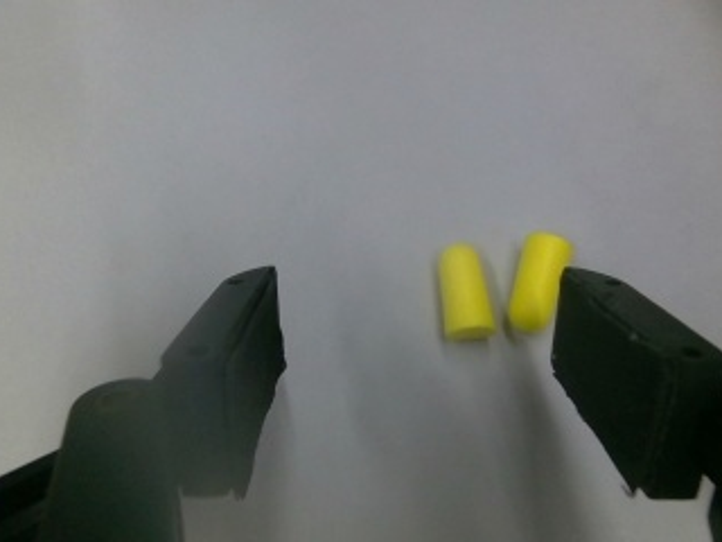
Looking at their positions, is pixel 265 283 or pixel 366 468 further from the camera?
pixel 366 468

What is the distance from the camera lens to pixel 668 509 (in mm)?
109

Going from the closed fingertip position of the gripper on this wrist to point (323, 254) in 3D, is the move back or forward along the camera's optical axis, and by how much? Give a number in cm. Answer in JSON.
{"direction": "forward", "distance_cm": 2.6}

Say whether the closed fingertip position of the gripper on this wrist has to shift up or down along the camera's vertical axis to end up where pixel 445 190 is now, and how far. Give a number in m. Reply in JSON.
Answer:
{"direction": "up", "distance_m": 0.029}

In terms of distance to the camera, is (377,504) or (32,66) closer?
(377,504)

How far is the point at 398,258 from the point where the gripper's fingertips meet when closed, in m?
0.025

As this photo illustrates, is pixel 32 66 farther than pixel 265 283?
Yes

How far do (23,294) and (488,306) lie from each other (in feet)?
0.427

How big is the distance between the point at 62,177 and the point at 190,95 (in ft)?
0.154

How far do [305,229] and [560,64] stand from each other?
9.5 cm

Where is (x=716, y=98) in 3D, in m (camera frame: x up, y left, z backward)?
(0.051, -0.106, -0.142)

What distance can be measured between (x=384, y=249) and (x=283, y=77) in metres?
0.068

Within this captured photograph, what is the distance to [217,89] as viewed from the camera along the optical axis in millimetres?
159

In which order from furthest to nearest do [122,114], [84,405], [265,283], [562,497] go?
[122,114] → [562,497] → [265,283] → [84,405]

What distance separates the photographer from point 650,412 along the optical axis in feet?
0.220

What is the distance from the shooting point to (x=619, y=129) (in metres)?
0.142

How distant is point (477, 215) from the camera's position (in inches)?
5.40

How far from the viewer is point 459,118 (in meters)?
0.148

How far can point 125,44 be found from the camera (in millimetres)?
169

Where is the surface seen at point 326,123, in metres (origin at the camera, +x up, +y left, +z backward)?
(0.046, 0.011, -0.152)

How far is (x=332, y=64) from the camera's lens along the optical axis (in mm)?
159

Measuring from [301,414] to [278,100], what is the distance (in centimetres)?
9.6

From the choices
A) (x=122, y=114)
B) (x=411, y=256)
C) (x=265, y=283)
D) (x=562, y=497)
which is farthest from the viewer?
(x=122, y=114)

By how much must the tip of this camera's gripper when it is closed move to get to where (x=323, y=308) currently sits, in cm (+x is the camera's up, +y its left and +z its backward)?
(-0.4, 2.2, -2.1)

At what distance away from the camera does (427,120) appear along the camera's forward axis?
0.149 metres

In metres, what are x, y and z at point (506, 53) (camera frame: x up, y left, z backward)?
(0.069, -0.046, -0.154)
